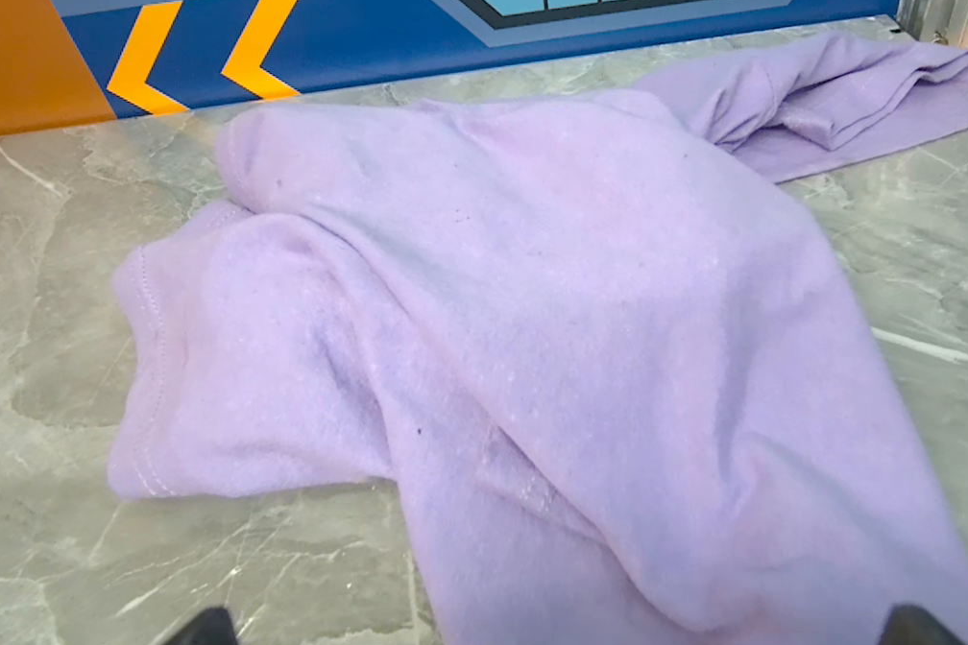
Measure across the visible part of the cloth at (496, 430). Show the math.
Actual size ≈ 25.6 cm
Edges: (126, 410), (925, 455)
Size in the image = √((925 - 126)² + (455 - 410)²) = 800 px
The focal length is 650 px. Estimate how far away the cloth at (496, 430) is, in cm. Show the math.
Distance = focal length · actual size / size in the image = 650 · 25.6 / 800 = 20.8 cm
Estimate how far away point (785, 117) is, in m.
0.322
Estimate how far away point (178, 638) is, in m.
0.084
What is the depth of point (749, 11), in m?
0.466
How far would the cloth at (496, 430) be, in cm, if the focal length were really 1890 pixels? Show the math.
Distance = focal length · actual size / size in the image = 1890 · 25.6 / 800 = 60.5 cm
